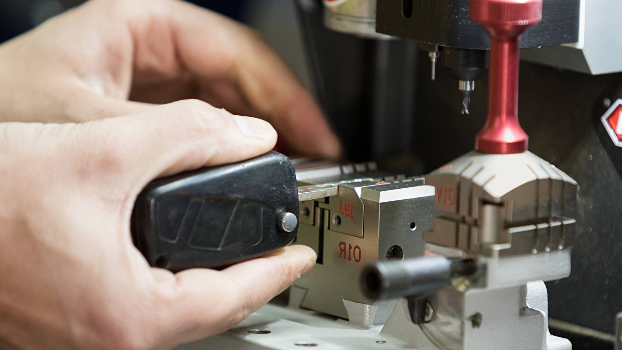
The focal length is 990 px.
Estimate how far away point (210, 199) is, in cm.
36.6
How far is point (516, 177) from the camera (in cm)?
34.2
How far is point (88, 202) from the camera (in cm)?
35.4
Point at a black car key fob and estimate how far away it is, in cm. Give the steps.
Position in the image: (217, 214)
Edges: (133, 236), (297, 194)
Apparent span = √((297 − 133)² + (236 − 194)²) = 169 px
Real span ≈ 6.3 cm
Distance from the camera = focal length × real span / apparent span = 990 × 6.3 / 169 = 36.9 cm
